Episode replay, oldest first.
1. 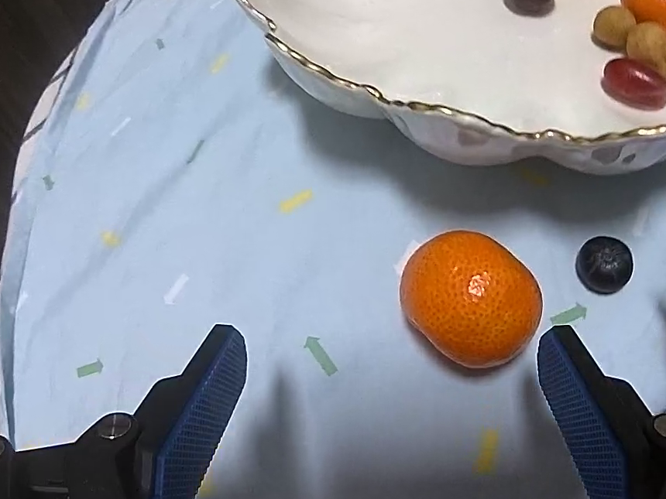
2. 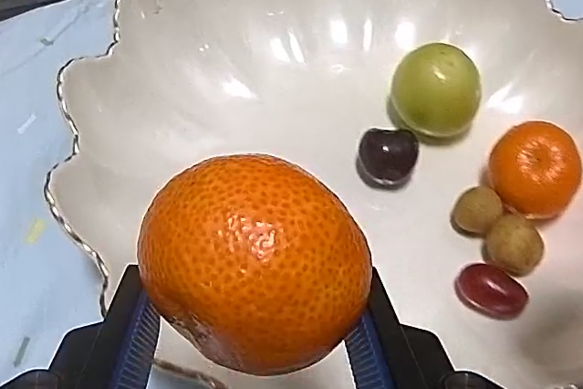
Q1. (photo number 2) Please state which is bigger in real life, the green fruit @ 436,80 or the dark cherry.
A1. the green fruit

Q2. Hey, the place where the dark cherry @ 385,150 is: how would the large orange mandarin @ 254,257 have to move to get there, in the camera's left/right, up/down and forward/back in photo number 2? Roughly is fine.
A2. right by 0.06m, up by 0.01m and forward by 0.17m

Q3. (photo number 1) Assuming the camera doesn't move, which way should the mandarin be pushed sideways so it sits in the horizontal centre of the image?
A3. left

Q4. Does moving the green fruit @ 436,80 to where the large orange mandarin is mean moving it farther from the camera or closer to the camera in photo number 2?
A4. closer

